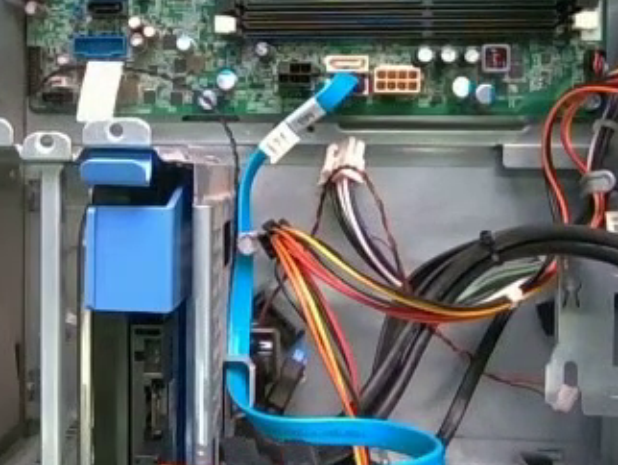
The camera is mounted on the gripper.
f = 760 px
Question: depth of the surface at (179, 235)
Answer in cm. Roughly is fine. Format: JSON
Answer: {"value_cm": 19}

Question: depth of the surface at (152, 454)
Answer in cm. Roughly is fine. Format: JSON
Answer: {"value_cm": 19}

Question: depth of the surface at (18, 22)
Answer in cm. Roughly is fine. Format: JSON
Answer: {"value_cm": 32}

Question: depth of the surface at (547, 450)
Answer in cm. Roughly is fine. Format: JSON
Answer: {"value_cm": 35}

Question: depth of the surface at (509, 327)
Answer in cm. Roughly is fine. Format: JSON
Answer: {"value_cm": 35}

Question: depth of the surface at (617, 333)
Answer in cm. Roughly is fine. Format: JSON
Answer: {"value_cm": 29}

